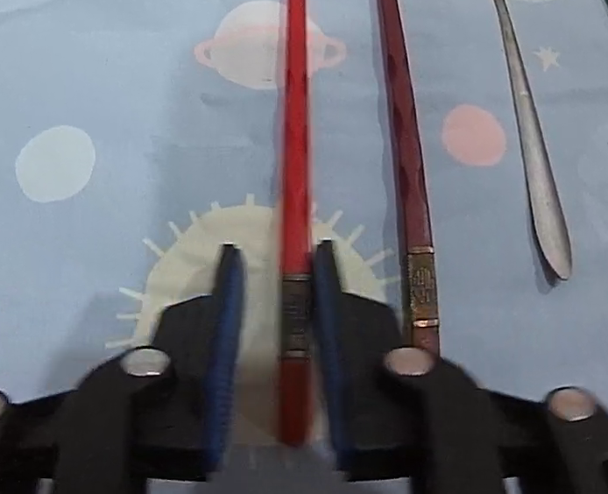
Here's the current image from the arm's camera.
Query: At what distance from the camera does point (34,273) appear?
Result: 128 mm.
Query: Give me the depth of point (322,451).
Result: 119 mm.
Query: So how far away from us is point (110,51) in this picture?
Result: 151 mm.
